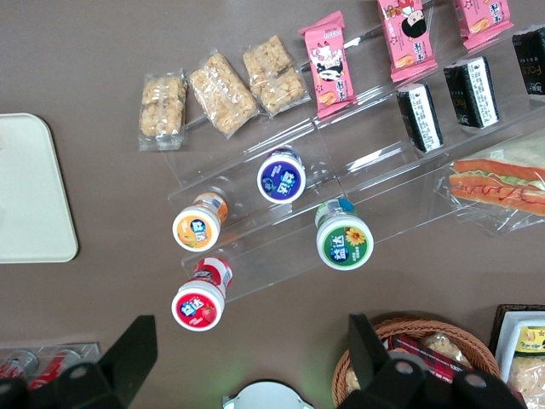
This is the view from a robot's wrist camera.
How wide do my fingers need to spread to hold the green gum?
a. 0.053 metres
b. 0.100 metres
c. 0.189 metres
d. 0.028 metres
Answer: a
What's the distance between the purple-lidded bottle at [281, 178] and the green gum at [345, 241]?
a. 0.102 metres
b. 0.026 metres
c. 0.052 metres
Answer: a
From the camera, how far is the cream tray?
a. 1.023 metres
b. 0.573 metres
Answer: b
